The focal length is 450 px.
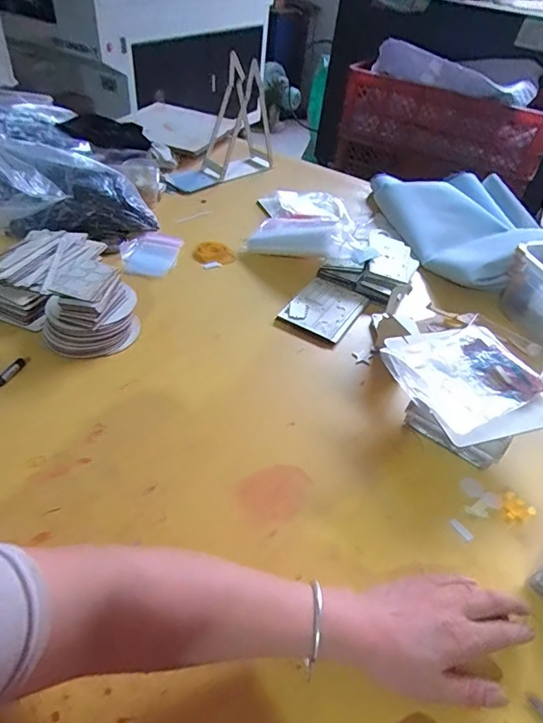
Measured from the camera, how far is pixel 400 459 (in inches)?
22.65

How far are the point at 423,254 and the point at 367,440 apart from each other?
50.9cm

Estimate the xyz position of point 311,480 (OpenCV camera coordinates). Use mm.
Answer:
(48, 142, 539)

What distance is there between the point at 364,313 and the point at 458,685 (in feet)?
1.82

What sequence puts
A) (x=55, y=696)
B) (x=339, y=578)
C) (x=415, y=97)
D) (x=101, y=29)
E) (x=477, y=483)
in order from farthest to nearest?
(x=101, y=29) → (x=415, y=97) → (x=477, y=483) → (x=339, y=578) → (x=55, y=696)

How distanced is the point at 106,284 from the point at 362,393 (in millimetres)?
412

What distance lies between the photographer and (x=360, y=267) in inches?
32.77

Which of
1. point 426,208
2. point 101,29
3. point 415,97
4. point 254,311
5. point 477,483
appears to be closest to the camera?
point 477,483

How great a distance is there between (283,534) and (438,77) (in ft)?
4.93

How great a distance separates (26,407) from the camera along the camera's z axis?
23.24 inches

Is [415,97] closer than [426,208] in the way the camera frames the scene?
No

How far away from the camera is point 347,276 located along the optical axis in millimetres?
833

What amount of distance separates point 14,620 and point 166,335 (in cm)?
50.4

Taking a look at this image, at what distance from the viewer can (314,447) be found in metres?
0.58

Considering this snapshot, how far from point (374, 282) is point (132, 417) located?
1.622ft

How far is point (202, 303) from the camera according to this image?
2.574 ft

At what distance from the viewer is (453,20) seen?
5.505 ft

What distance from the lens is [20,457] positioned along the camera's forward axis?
1.737 feet

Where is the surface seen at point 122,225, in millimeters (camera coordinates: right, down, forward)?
(-307, -281, 931)

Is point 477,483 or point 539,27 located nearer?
point 477,483

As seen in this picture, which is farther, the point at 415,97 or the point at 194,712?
the point at 415,97

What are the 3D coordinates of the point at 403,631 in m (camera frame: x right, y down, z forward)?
(0.112, 0.230, 0.384)

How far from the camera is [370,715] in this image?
1.258 feet
